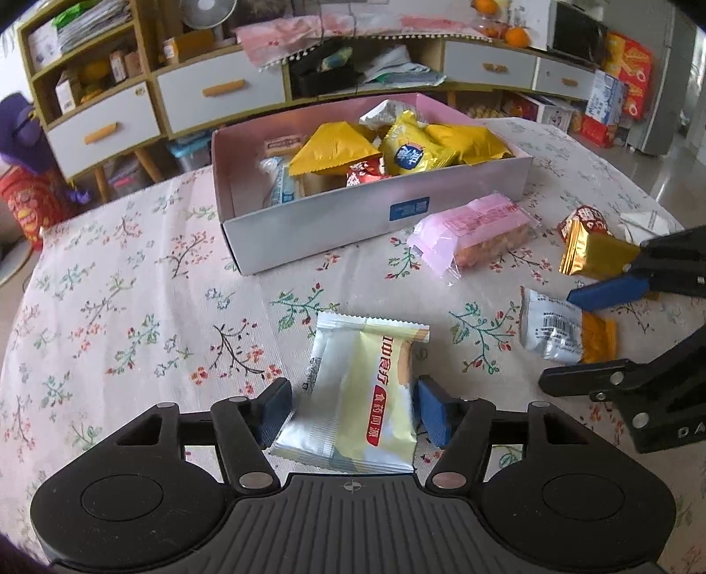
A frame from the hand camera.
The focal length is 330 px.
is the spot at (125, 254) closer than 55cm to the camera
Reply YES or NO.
YES

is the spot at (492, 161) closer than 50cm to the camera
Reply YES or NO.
YES

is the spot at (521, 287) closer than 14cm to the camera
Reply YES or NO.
NO

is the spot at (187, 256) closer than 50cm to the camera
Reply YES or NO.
YES

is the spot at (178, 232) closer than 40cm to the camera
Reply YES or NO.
YES

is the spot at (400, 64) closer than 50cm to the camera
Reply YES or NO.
NO

